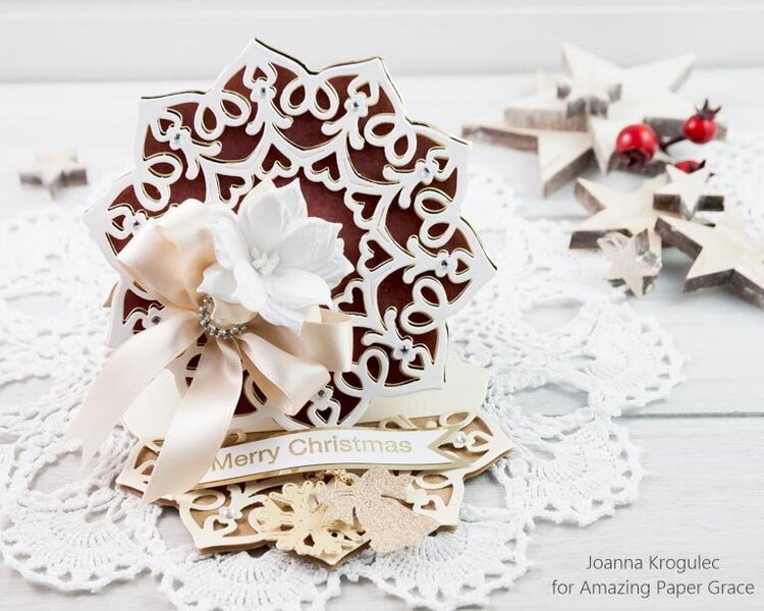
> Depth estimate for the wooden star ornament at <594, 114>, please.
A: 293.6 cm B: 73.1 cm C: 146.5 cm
B
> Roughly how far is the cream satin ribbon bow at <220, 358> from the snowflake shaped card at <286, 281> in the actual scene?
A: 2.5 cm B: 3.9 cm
B
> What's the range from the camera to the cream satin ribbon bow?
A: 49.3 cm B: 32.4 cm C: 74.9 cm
A
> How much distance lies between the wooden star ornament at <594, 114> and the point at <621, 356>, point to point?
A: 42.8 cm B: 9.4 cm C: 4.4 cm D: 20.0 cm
D
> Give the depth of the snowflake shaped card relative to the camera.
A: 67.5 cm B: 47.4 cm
B
